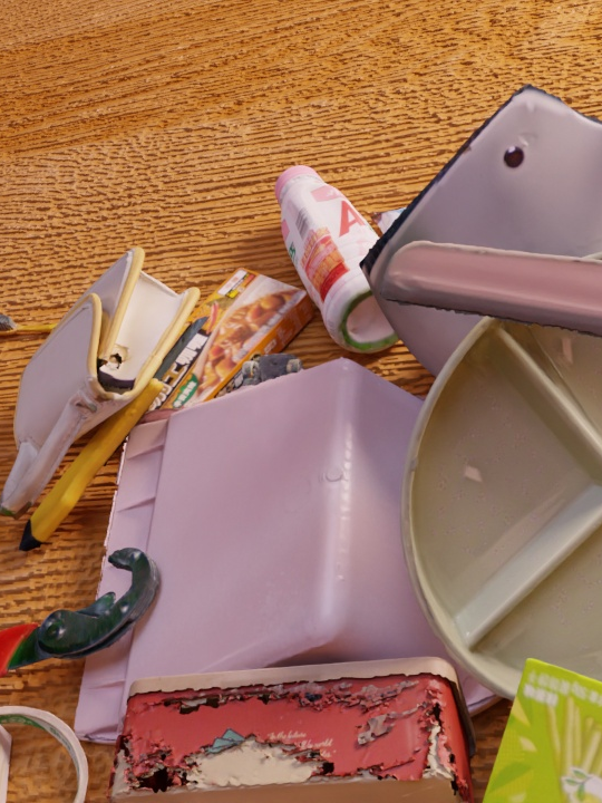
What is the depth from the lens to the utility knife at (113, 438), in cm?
68.8
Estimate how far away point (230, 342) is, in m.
0.75
